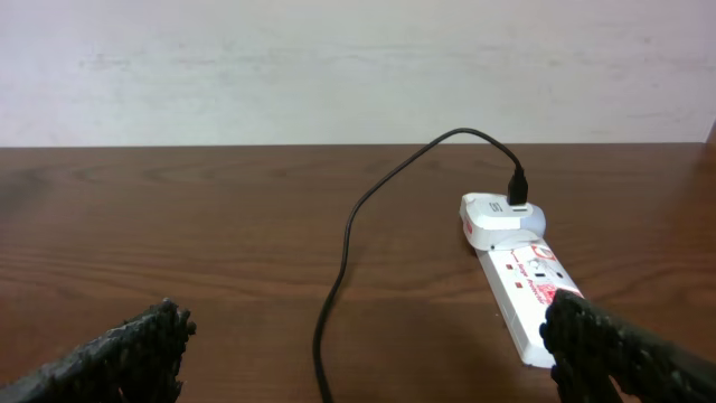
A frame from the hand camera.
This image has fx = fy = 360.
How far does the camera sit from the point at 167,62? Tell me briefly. Somewhere near 55.2 centimetres.
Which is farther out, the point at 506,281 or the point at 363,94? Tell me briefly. The point at 363,94 is the more distant one.
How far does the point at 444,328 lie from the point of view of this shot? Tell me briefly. Approximately 29.0 centimetres.
